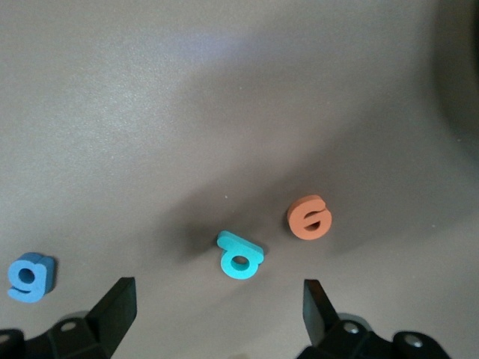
[request] Say how far the tool tip is from the blue g-like letter located at (30, 277).
a. 20 centimeters b. 13 centimeters
[reply] b
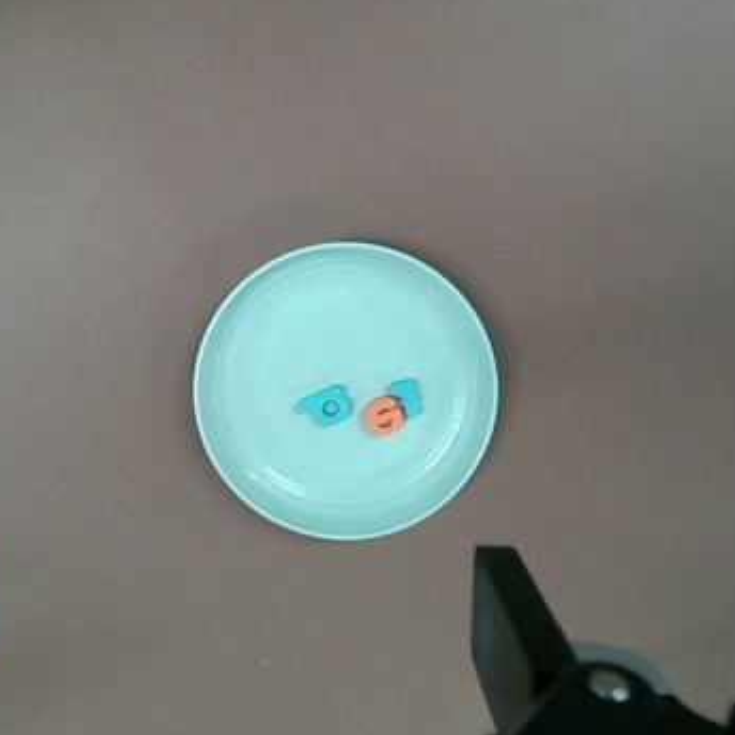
[request] Say how far the tool tip is from the green plate located at (268, 475).
a. 9 centimeters b. 41 centimeters c. 19 centimeters d. 4 centimeters
[reply] b
